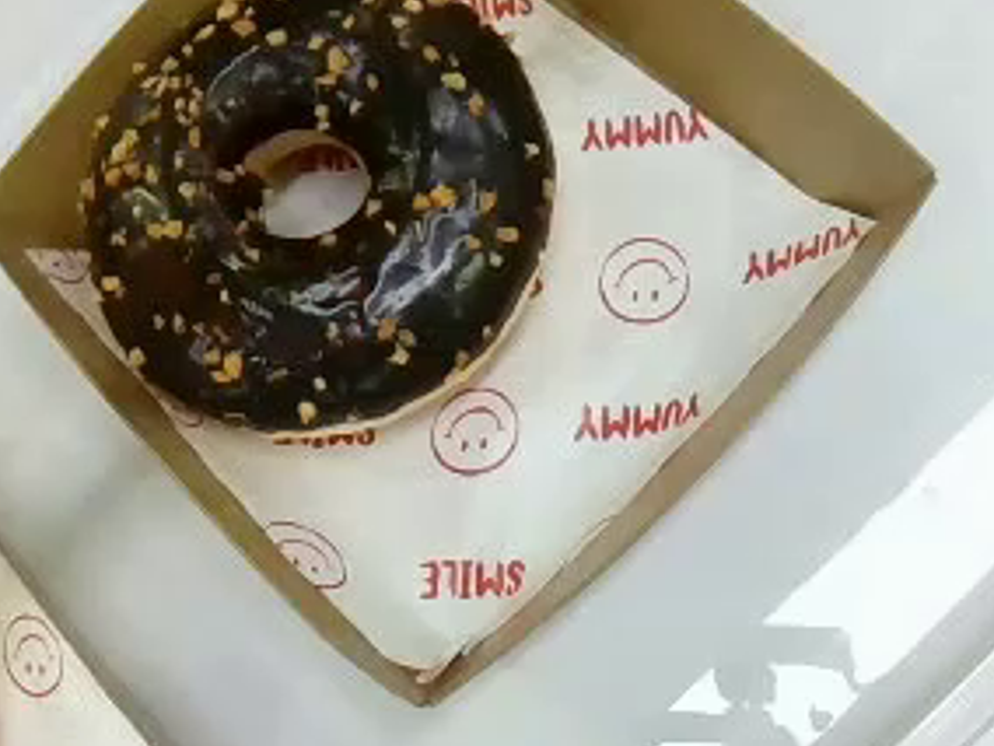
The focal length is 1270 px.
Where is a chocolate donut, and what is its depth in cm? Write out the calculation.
Pixel: (260, 327)
Edges: (88, 240), (550, 163)
Size in the image = √((550 − 88)² + (240 − 163)²) = 468 px
Physical size ≈ 9.0 cm
Distance = focal length × physical size / size in the image = 1270 × 9.0 / 468 = 24.4 cm
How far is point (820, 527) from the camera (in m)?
0.234
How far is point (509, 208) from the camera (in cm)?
22.6
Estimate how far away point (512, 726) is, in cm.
24.3
